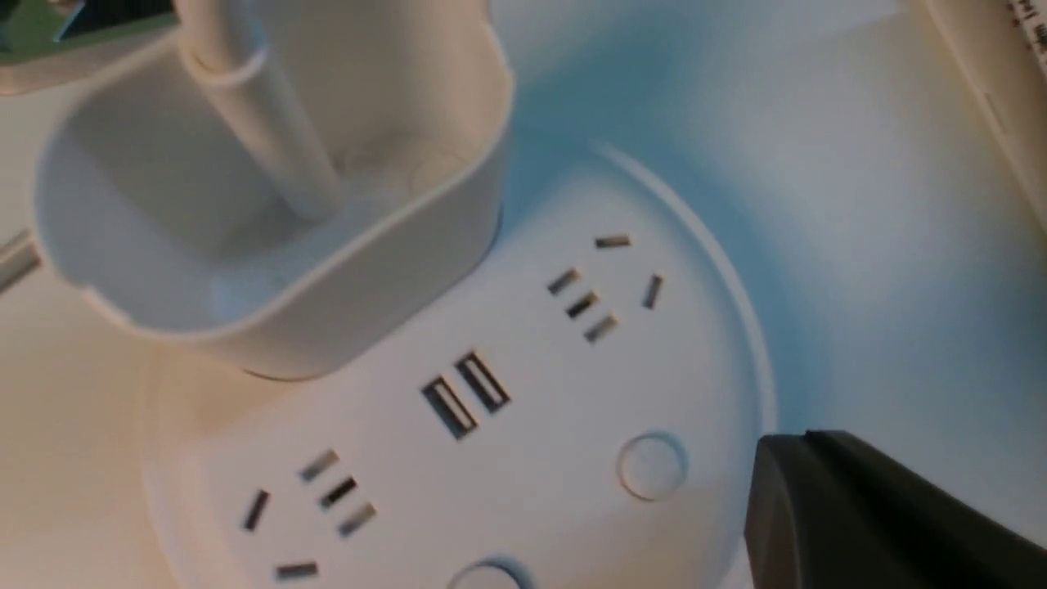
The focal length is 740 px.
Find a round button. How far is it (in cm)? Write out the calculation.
Pixel: (651, 465)
Edges: (627, 491), (677, 441)
Span in pixels = √((677 - 627)² + (491 - 441)²) = 71 px
Actual span ≈ 1.3 cm
Distance = focal length × actual span / span in pixels = 740 × 1.3 / 71 = 13.5 cm
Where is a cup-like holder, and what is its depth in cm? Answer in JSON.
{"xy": [270, 205], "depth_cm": 14.6}
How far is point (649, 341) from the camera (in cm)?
14.4
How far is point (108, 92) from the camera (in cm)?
10.2
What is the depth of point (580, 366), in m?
0.14
